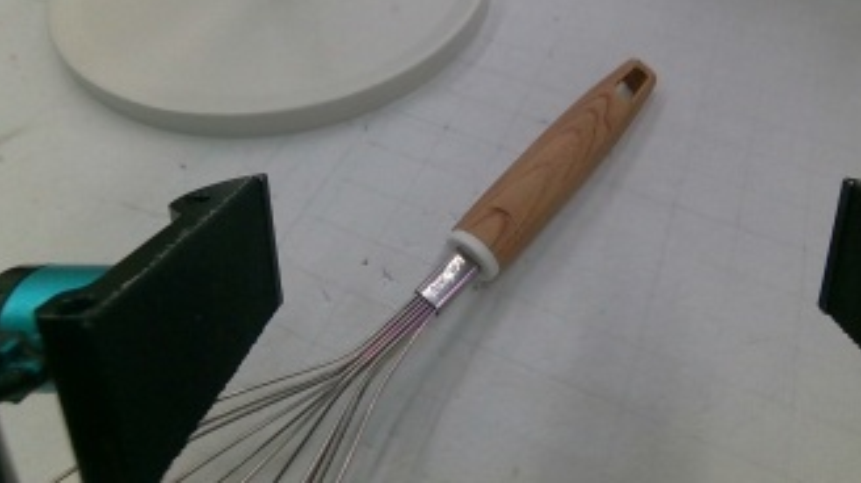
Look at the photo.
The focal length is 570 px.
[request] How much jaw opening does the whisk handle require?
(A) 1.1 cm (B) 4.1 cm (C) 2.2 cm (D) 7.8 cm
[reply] C
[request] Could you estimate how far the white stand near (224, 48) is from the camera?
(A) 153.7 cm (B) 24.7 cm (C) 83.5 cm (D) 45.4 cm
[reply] B
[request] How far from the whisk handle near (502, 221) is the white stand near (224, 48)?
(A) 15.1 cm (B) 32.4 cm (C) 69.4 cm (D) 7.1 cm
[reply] A
